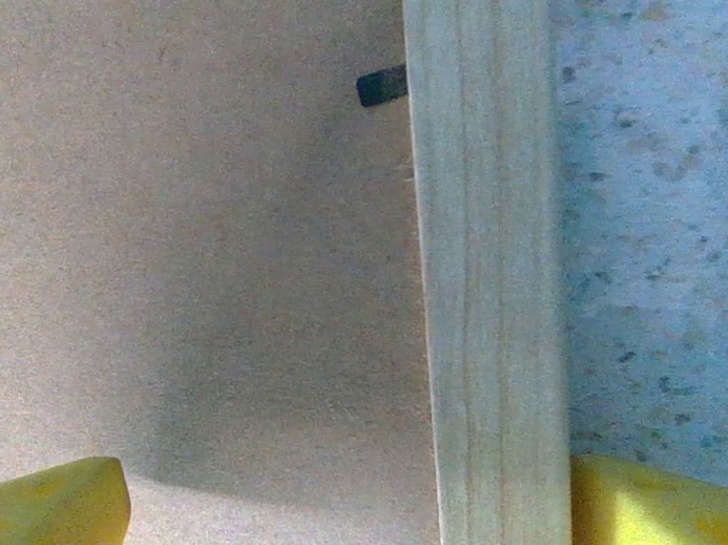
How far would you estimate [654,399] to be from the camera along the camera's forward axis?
0.316 ft

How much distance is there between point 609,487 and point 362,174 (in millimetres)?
64

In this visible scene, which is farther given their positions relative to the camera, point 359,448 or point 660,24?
point 359,448

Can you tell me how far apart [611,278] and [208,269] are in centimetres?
7.3

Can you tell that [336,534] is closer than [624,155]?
No

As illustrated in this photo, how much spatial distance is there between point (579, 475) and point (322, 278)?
2.13 inches

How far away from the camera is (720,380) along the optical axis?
94 millimetres

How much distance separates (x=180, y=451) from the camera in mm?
113

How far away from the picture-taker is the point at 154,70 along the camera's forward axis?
0.342 ft

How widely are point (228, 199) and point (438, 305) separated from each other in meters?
0.045

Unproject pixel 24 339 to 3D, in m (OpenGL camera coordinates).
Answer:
(-0.074, -0.015, -0.116)

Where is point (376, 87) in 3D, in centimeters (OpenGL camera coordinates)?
(0.2, 3.3, -10.1)

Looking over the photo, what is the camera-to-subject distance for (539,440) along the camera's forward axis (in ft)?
0.295

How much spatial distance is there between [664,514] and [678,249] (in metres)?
0.042

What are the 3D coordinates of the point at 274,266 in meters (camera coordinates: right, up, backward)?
(-0.017, 0.001, -0.106)

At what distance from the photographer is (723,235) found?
90 millimetres

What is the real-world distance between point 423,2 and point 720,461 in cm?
8.9

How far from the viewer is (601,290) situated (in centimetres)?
9.5

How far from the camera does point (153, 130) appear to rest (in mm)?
106

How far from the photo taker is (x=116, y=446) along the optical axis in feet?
0.378
